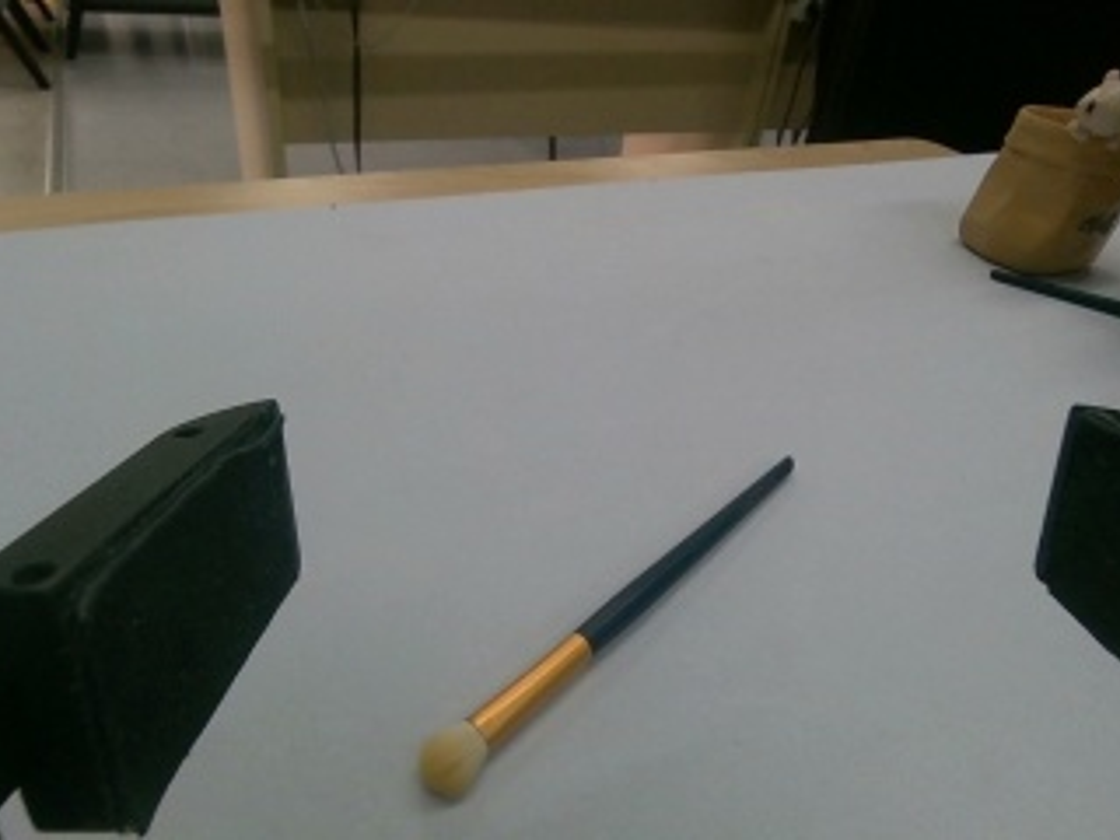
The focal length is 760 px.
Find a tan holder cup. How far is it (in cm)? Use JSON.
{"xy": [1055, 190], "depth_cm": 40.4}
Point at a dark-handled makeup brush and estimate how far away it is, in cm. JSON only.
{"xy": [456, 750], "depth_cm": 15.6}
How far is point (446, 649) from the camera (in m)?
0.184
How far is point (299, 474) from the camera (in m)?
0.226
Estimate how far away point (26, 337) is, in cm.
26.3
